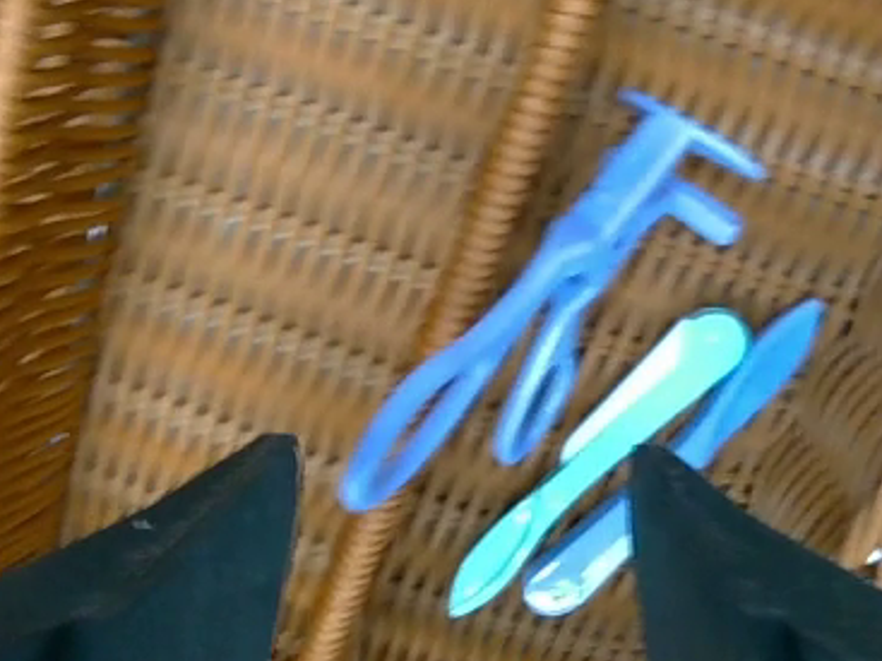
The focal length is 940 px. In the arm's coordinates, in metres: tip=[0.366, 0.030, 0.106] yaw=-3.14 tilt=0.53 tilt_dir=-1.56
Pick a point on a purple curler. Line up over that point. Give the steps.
Purple curler: at (573, 263)
Spot straight below the gripper: (464, 395)
Error right in the image ≈ 0.020 m
Error up in the image ≈ 0.023 m
Image right, in the arm's axes = (cos(yaw), sin(yaw)) = (cos(-3.14), sin(-3.14)) = (-1.000, -0.002)
Image up, in the arm's axes = (-sin(yaw), cos(yaw)) = (0.002, -1.000)
Move = error right × image right + error up × image up = 0.020 × (-1.000, -0.002) + 0.023 × (0.002, -1.000) = (-0.020, -0.023) m
Goal = tip + move = (0.366, 0.030) + (-0.020, -0.023) = (0.346, 0.007) m
Length of the move = √((-0.020)² + (-0.023)²) = 0.030 m
Already lined up (within 0.02 m)? 0.030 ≥ 0.02, so no
